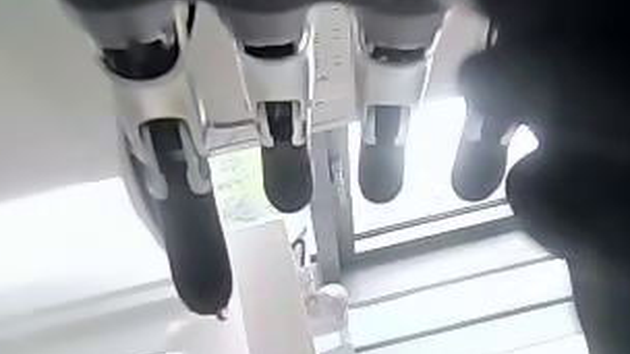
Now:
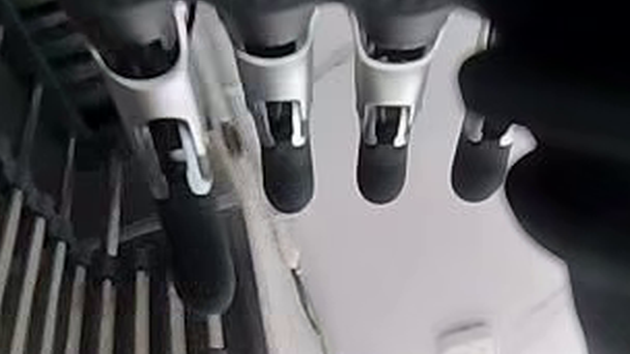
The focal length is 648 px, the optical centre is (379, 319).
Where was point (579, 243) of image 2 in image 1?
on the gripper
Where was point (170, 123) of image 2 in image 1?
on the gripper
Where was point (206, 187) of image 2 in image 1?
on the gripper
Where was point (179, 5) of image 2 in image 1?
on the gripper
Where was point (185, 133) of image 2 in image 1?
on the gripper
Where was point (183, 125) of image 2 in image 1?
on the gripper
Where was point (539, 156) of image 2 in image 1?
on the gripper
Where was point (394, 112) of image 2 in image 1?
on the gripper
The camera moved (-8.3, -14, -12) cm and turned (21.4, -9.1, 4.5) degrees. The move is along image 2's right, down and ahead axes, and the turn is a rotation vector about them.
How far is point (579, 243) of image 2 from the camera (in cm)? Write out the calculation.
In image 1: it moves with the camera, so can't triangulate
Depth ≈ 6.9 cm
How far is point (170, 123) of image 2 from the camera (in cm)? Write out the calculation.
In image 1: it moves with the camera, so can't triangulate
Depth ≈ 11.0 cm
